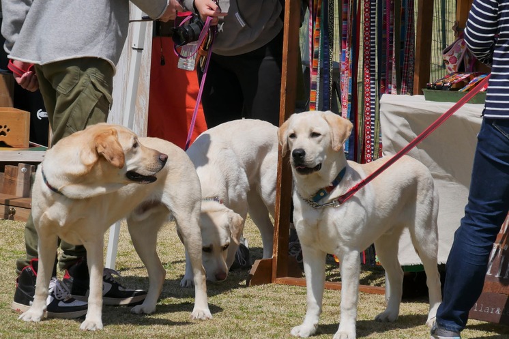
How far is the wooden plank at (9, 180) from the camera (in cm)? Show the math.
Edge pixels: (11, 165), (8, 194)
Real span ≈ 28.2 cm
Apparent span = √((11 - 8)² + (194 - 165)²) = 29 px
Focal length ≈ 1520 px
Depth = focal length · real span / apparent span = 1520 · 28.2 / 29 = 1478.1 cm
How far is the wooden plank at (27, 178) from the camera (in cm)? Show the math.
Edge pixels: (26, 163), (21, 197)
Real span ≈ 32.3 cm
Apparent span = √((26 - 21)² + (197 - 163)²) = 34 px
Depth = focal length · real span / apparent span = 1520 · 32.3 / 34 = 1444.0 cm
